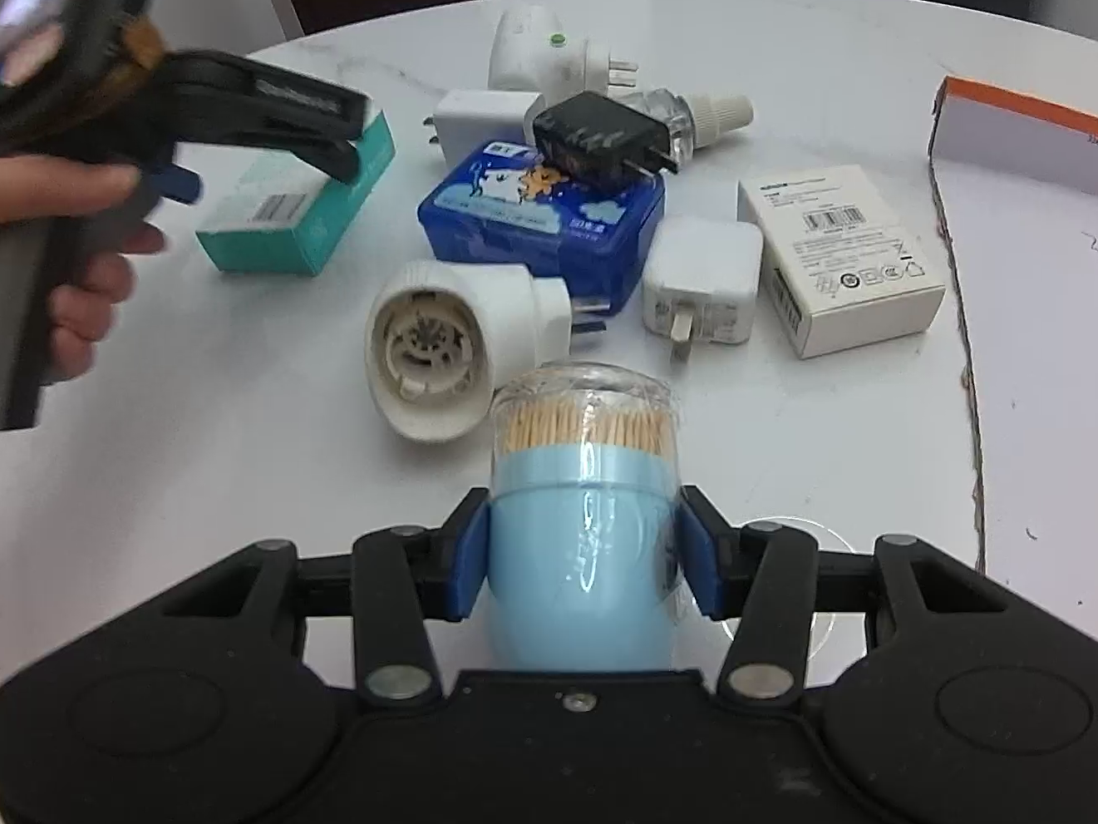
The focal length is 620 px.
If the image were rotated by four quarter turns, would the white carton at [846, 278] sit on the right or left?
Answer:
Right
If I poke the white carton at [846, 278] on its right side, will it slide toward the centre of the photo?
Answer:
Yes
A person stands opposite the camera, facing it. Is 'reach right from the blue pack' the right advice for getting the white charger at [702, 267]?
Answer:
No
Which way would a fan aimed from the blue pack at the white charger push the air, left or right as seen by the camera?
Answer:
Right
